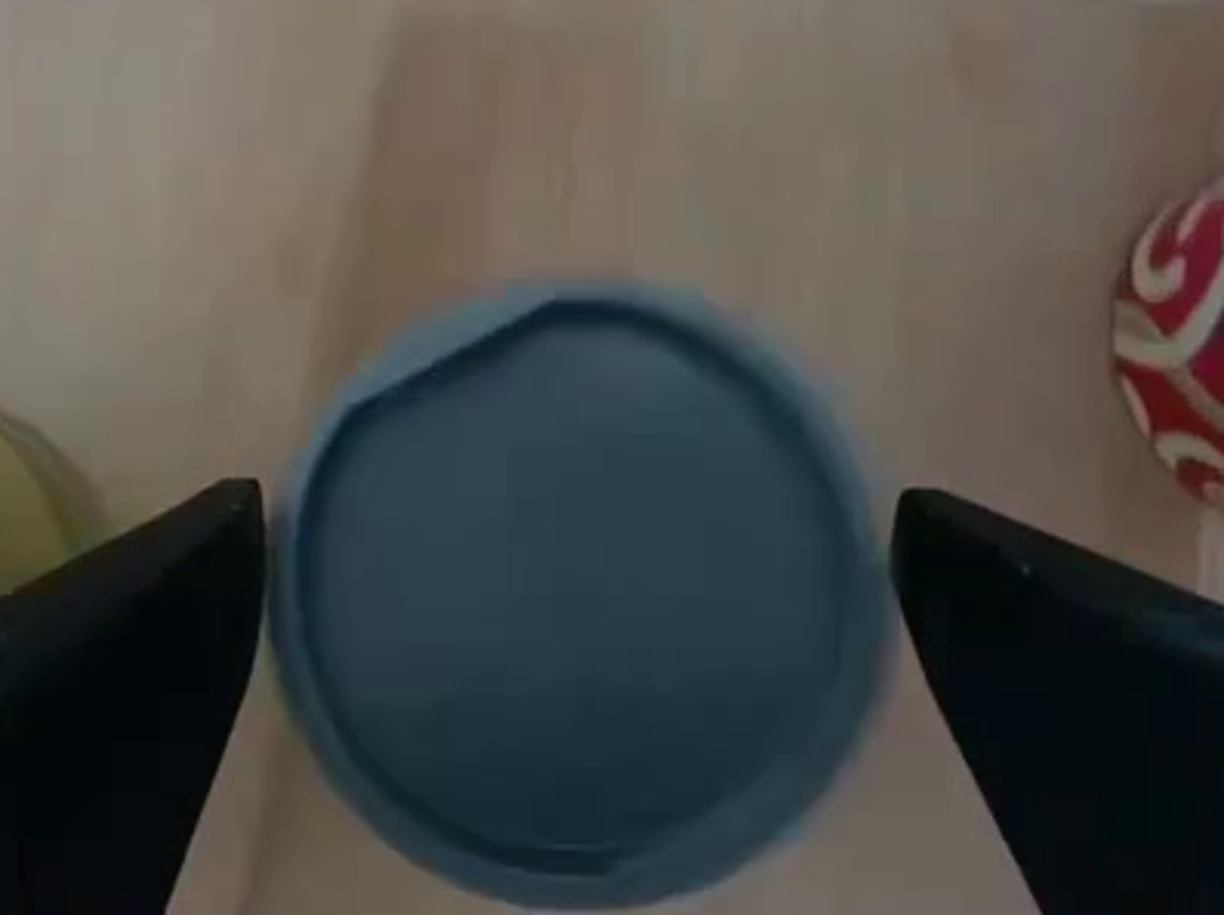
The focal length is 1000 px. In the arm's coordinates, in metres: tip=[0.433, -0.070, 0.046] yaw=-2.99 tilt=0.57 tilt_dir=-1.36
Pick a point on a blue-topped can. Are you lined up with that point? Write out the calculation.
Blue-topped can: pixel (568, 639)
Going straight down, the gripper lands at: (605, 545)
Error right in the picture ≈ -0.003 m
Error up in the picture ≈ -0.010 m
Picture right, in the arm's axes = (cos(yaw), sin(yaw)) = (cos(-2.99), sin(-2.99)) = (-0.989, -0.151)
Picture up, in the arm's axes = (-sin(yaw), cos(yaw)) = (0.151, -0.989)
Move = error right × picture right + error up × picture up = -0.003 × (-0.989, -0.151) + (-0.010) × (0.151, -0.989) = (0.001, 0.010) m
Target = tip + move = (0.433, -0.070) + (0.001, 0.010) = (0.434, -0.060) m
Length of the move = √(0.001² + 0.010²) = 0.010 m
Lined up (within 0.02 m)? 0.010 < 0.02, so yes
